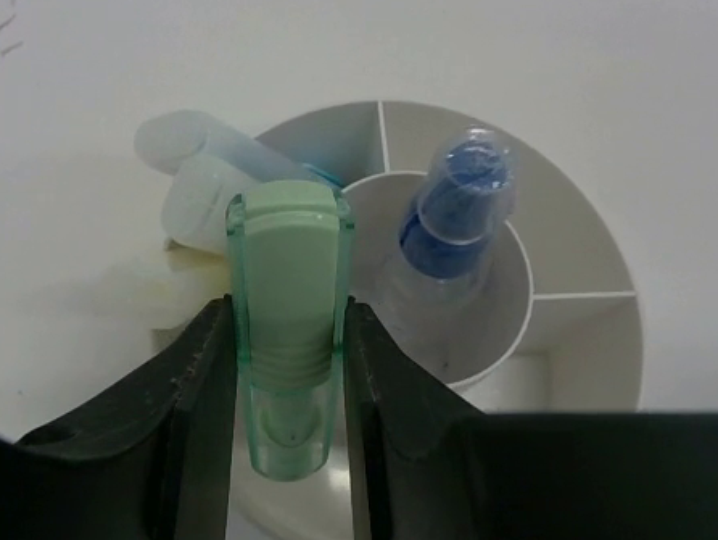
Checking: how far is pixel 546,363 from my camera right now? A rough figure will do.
The camera is 28 centimeters from pixel 546,363.
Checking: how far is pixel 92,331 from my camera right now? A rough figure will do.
The camera is 27 centimeters from pixel 92,331.
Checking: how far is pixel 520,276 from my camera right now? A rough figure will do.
The camera is 17 centimeters from pixel 520,276.
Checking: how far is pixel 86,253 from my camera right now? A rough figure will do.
The camera is 28 centimeters from pixel 86,253.
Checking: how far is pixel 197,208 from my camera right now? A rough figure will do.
The camera is 15 centimeters from pixel 197,208.
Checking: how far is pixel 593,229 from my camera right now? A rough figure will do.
The camera is 21 centimeters from pixel 593,229.
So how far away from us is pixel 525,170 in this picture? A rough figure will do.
22 centimeters.
